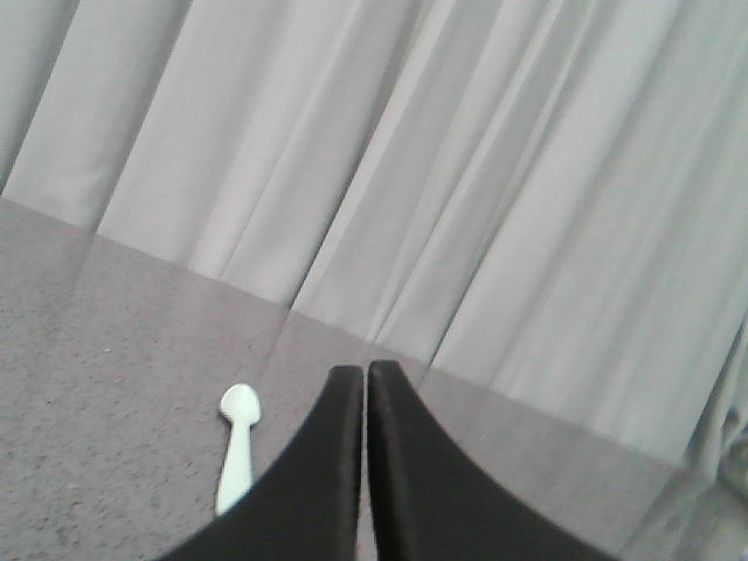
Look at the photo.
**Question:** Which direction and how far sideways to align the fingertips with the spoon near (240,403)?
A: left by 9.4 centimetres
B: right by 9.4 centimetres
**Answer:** A

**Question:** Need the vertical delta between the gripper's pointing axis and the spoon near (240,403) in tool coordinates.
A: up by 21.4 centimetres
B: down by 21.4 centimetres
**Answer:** B

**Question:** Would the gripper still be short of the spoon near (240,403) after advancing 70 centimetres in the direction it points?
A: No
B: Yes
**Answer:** A

